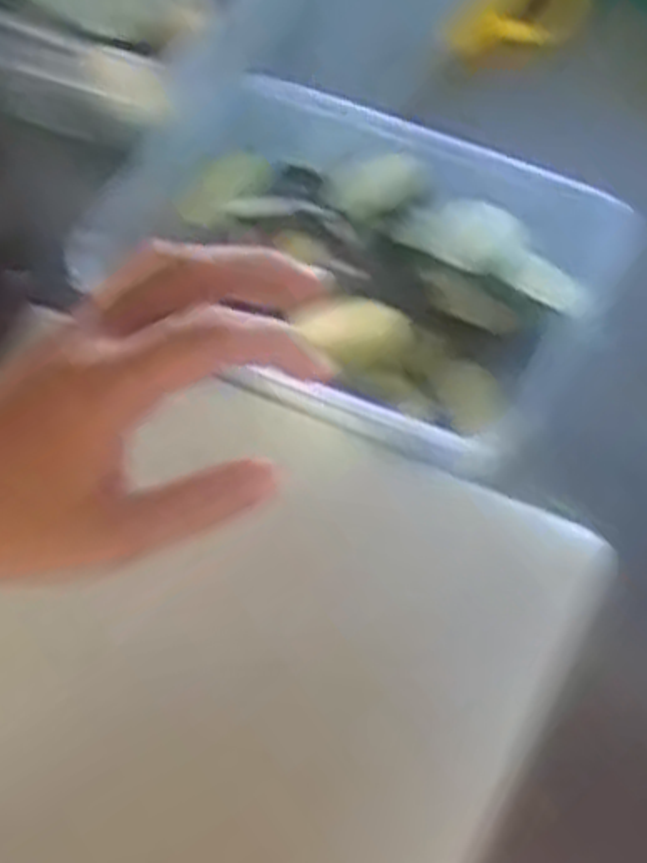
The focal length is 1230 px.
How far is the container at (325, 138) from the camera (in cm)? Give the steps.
Opposite edges: (119, 177), (576, 368)
Physical span ~ 23.0 cm
Span in pixels = sqrt((576 - 119)**2 + (368 - 177)**2) = 495 px
Distance from the camera = focal length * physical span / span in pixels = 1230 * 23.0 / 495 = 57.2 cm
